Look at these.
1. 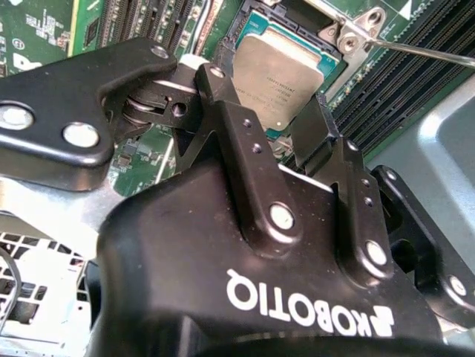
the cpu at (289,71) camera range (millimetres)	134
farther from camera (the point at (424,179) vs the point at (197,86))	point at (424,179)
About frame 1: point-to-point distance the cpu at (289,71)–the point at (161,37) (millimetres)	59
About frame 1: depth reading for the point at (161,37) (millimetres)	132
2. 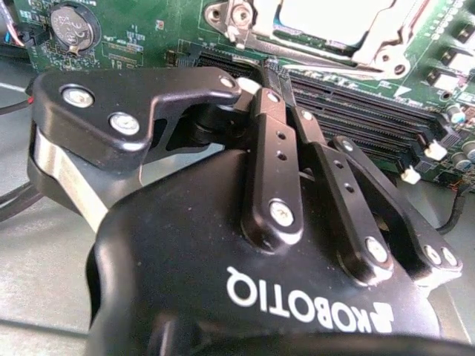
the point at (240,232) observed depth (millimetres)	62
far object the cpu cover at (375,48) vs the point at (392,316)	cpu cover at (375,48)
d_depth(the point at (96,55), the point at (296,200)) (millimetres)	86
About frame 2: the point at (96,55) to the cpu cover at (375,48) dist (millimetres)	140
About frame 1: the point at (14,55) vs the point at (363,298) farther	point at (14,55)
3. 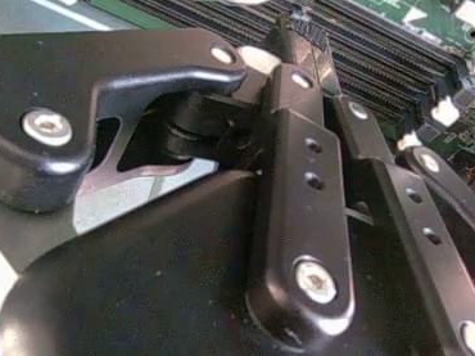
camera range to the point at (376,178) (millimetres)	93
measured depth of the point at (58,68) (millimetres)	81
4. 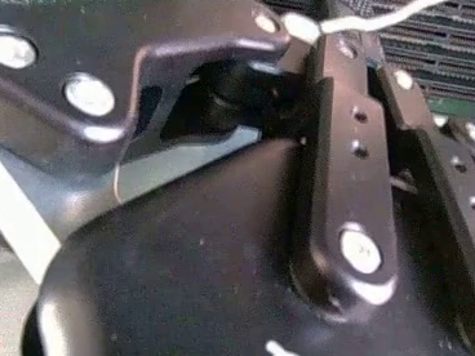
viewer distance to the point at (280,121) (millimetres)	106
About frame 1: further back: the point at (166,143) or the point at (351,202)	point at (166,143)
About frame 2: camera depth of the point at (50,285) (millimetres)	102
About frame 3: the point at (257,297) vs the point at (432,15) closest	point at (257,297)
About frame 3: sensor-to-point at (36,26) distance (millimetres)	186
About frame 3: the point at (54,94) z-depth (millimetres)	76
